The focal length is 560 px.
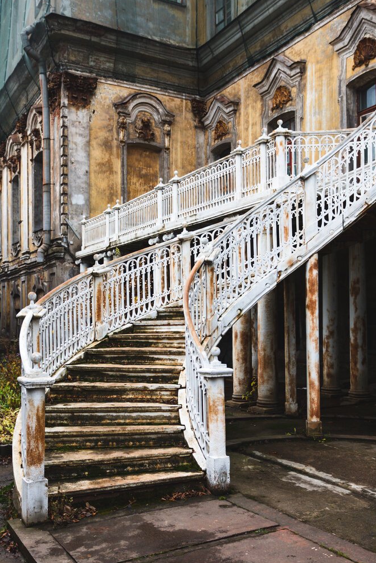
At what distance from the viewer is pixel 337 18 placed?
15052 mm

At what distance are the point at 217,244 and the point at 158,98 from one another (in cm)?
1462

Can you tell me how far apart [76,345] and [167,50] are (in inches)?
605

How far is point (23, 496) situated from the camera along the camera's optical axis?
531cm

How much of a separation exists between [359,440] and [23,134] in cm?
2009

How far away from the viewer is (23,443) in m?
5.58

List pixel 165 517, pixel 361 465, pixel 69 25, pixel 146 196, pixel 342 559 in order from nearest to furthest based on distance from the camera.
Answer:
pixel 342 559 < pixel 165 517 < pixel 361 465 < pixel 146 196 < pixel 69 25

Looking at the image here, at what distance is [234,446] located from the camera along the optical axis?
26.6 ft

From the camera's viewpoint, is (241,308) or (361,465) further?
(241,308)

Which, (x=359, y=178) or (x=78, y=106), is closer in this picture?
(x=359, y=178)

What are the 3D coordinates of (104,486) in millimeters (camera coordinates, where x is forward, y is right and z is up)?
(5615, -832, -2046)

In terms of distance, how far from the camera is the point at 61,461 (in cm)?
593

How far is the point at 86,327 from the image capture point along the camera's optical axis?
9349 mm

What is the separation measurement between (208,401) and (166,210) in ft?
32.2

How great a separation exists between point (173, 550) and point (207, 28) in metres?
20.6

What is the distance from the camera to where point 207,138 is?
863 inches

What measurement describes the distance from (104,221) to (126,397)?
427 inches

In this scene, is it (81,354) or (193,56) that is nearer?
(81,354)

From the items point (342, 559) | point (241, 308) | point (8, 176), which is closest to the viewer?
point (342, 559)

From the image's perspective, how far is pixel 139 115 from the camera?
68.5 ft

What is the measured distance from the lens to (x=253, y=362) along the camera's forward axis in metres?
12.3

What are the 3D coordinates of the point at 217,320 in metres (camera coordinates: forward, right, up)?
(8.07, 0.43, -0.56)

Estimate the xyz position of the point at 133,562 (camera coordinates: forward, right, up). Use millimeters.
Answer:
(4311, -418, -2163)
